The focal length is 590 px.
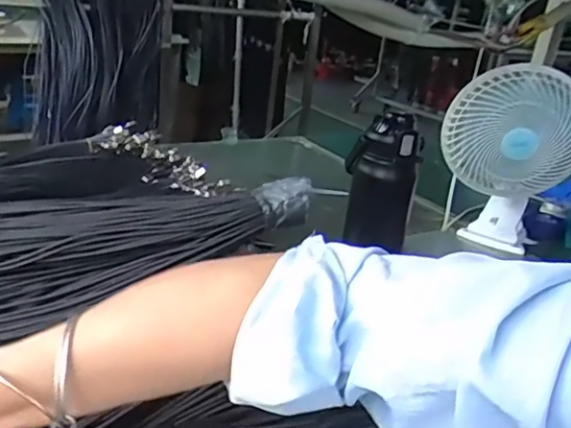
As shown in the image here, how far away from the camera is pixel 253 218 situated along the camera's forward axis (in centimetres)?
65.8

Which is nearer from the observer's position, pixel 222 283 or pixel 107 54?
pixel 222 283

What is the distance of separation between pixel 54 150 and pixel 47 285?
0.712 metres

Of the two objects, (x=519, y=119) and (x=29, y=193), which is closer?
(x=29, y=193)

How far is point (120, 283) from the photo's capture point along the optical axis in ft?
1.885

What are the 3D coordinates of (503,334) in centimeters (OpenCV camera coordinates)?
(9.9, 5.5, 27.6)

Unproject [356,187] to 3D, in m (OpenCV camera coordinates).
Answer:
(0.105, -0.039, 0.887)

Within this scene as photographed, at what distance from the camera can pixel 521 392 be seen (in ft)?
0.878

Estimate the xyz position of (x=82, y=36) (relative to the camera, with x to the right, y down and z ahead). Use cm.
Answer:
(-78.4, -68.2, 224.0)

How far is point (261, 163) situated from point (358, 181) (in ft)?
2.509

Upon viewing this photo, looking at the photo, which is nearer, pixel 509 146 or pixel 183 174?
pixel 509 146

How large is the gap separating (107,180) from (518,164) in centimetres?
66.8

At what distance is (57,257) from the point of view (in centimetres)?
56.8

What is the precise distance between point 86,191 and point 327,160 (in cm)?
77.4

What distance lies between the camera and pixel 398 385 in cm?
30.2

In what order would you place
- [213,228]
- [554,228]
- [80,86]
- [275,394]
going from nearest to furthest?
1. [275,394]
2. [213,228]
3. [554,228]
4. [80,86]

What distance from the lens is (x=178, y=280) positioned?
34.9cm

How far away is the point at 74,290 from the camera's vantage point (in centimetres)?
55.5

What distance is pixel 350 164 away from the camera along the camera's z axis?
93.5cm

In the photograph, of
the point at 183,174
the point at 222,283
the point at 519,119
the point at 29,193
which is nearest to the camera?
the point at 222,283

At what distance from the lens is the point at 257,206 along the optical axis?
2.182ft

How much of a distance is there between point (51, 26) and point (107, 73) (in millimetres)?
268

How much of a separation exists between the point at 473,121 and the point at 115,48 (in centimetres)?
175.1
